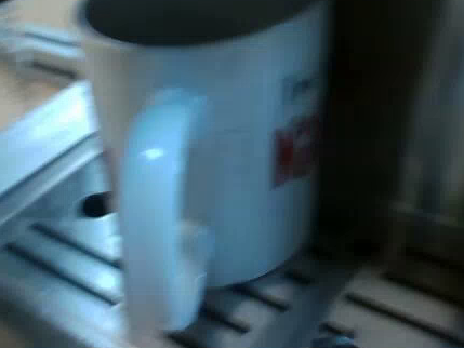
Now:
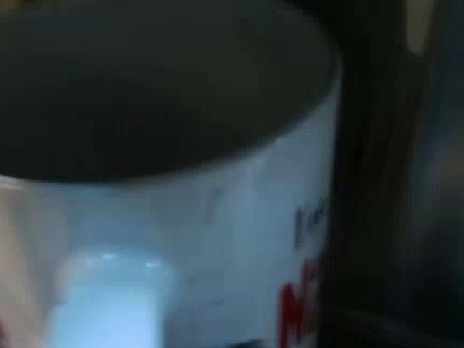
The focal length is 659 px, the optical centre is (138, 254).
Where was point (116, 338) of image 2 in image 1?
[169, 122]
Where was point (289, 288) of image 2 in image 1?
[280, 131]
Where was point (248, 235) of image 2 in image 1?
[254, 88]
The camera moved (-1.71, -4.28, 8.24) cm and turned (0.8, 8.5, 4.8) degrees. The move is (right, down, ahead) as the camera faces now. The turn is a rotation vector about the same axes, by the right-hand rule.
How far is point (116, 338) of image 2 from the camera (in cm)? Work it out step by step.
Match in image 1: (169, 122)
Lens distortion: small
With the camera's turn undone = (169, 122) rotated by (-0.8, -8.5, -4.8) degrees = (60, 133)
Disparity in y = 133 - 338 = -205 px
Pixels from centre = 133 - 254 = -121 px
Depth = (focal length * move down - pixels from centre * move ahead) / disparity = (659 * (-4.28) - (-121) * 8.24) / (-205) = (-2820.52 - (-997.04)) / (-205) = -1823.48 / (-205) = 8.9 cm
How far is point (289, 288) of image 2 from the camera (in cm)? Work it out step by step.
Match in image 1: (280, 131)
Lens distortion: small
With the camera's turn undone = (280, 131) rotated by (-0.8, -8.5, -4.8) degrees = (170, 136)
Disparity in y = 136 - 288 = -152 px
Pixels from centre = 136 - 254 = -118 px
Depth = (focal length * move down - pixels from centre * move ahead) / disparity = (659 * (-4.28) - (-118) * 8.24) / (-152) = (-2820.52 - (-972.32)) / (-152) = -1848.2 / (-152) = 12.2 cm
